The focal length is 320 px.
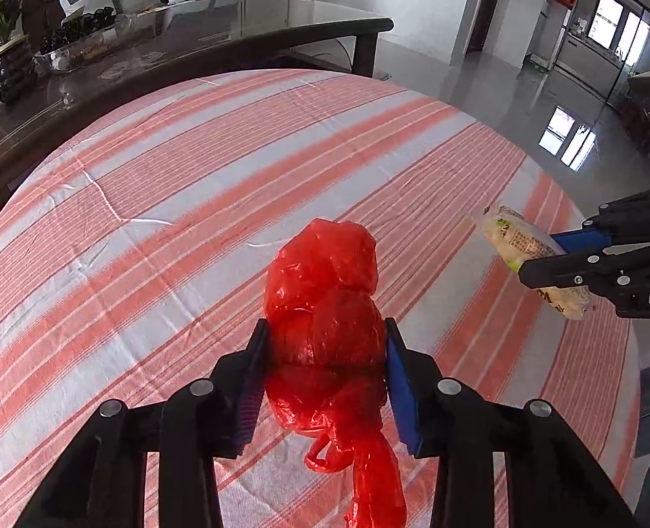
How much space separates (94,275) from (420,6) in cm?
266.1

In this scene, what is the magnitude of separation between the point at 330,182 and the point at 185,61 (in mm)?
331

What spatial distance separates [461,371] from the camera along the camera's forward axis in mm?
168

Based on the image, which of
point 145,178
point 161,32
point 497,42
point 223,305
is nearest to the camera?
point 223,305

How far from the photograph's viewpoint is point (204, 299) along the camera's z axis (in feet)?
0.595

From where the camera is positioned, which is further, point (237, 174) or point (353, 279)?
point (237, 174)

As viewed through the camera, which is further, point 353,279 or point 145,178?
point 145,178

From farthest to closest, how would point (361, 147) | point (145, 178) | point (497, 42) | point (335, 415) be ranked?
point (497, 42), point (361, 147), point (145, 178), point (335, 415)

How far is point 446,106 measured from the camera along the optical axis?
1.251 feet

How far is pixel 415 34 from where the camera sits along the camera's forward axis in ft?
6.313

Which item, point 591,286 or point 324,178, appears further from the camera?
point 324,178

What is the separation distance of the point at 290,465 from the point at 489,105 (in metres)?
2.051

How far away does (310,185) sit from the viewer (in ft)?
0.820

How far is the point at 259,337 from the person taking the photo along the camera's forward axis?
101 millimetres

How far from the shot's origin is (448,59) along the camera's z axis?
6.277 feet

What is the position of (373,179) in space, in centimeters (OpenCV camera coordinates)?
(4.2, -7.3, 26.2)

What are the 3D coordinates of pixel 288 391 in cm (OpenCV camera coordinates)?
(-1.2, 4.1, 9.5)

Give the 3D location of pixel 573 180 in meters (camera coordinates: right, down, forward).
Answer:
(1.301, -0.427, 1.226)

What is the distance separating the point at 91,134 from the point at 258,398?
38.3cm

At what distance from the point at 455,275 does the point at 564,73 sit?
569.8 cm

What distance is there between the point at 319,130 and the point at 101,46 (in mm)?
507

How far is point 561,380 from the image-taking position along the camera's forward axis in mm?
164

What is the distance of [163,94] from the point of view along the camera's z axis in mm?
340
